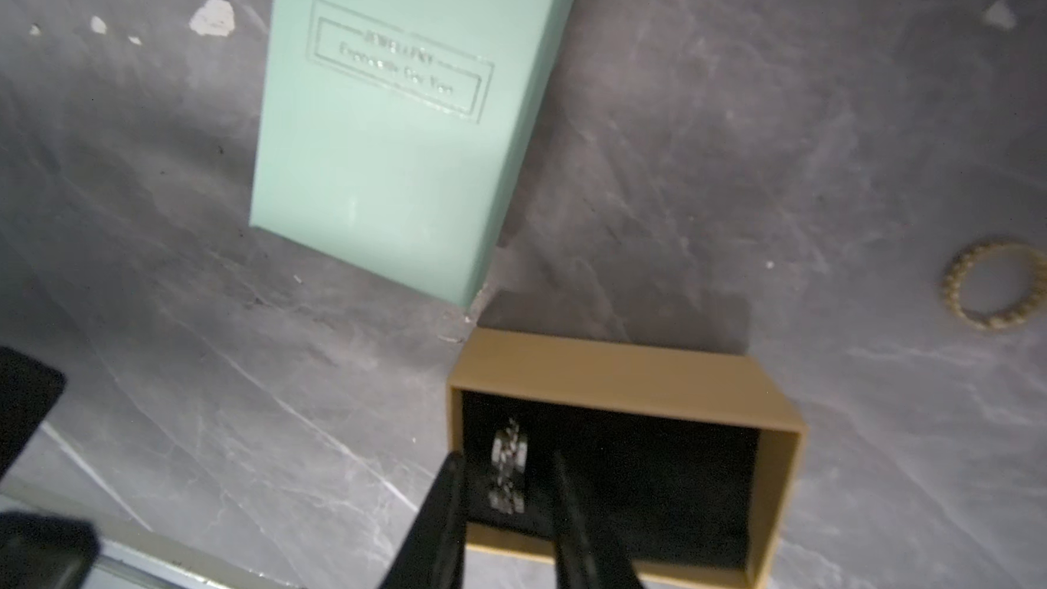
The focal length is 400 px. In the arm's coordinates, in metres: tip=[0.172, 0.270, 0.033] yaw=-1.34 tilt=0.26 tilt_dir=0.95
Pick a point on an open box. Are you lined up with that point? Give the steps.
Open box: pixel (619, 374)
Going straight down, the gripper lands at: (503, 456)
Gap right in the image: about 0.027 m
Gap up in the image: about 0.021 m
Image right, in the arm's axes = (cos(yaw), sin(yaw)) = (cos(-1.34), sin(-1.34)) = (0.229, -0.973)
Image up, in the arm's axes = (-sin(yaw), cos(yaw)) = (0.973, 0.229)
Move = gap right * image right + gap up * image up = 0.027 * (0.229, -0.973) + 0.021 * (0.973, 0.229) = (0.027, -0.021) m
Goal = tip + move = (0.172, 0.270) + (0.027, -0.021) = (0.199, 0.249) m
Length of the move = sqrt(0.027^2 + (-0.021)^2) = 0.034 m
Lined up (within 0.02 m)? 0.034 >= 0.02, so no
